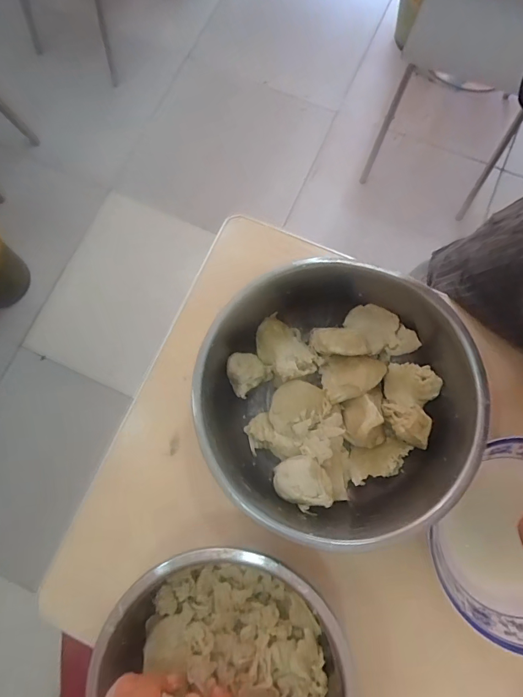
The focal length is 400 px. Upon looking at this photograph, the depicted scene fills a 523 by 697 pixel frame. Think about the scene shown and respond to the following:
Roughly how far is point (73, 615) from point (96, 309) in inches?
37.15

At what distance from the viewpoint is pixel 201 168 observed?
1.389 metres

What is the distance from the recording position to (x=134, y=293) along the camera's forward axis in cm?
124.7

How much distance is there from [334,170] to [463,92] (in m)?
0.583

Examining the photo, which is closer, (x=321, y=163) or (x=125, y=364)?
(x=125, y=364)

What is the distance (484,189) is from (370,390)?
1.234 m

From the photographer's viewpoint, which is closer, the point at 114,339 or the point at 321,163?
the point at 114,339

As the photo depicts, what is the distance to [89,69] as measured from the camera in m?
1.366

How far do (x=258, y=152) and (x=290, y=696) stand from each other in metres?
1.420

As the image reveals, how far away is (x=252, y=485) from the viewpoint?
1.401 ft

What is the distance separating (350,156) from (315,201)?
0.687ft

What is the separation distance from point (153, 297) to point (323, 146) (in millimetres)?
818

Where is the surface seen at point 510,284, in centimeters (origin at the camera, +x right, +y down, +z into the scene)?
(27.7, -7.1, 45.0)

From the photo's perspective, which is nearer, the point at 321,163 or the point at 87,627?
the point at 87,627

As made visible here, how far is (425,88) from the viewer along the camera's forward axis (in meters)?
1.444

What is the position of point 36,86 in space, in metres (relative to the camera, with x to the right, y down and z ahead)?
(-0.734, -0.853, 1.316)

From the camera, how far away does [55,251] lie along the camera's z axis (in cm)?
115.7

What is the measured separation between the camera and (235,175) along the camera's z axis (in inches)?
55.46

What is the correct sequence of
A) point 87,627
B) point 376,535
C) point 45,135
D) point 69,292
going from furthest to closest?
point 45,135
point 69,292
point 87,627
point 376,535

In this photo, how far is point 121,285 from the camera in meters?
1.235

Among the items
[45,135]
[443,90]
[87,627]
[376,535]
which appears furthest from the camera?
[443,90]

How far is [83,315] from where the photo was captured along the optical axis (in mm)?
1237

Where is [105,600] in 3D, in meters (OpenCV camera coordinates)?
(-0.176, 0.286, 0.457)
